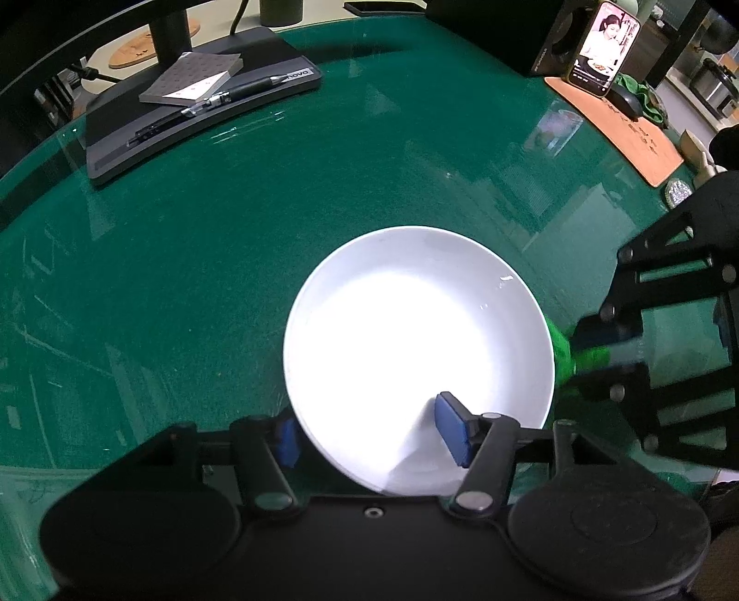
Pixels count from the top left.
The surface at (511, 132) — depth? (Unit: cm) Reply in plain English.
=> Looks like 27.0 cm.
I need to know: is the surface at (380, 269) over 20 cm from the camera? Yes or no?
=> no
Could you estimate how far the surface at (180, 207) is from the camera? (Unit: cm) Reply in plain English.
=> 19.6 cm from the camera.
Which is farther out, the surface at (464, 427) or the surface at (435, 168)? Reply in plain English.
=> My answer is the surface at (435, 168).
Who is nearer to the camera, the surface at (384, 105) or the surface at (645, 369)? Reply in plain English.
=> It's the surface at (645, 369).
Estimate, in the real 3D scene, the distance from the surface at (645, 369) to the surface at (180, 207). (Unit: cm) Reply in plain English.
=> It's about 27.5 cm.
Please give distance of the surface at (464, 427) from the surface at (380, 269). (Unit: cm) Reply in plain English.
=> I'd say 7.4 cm.
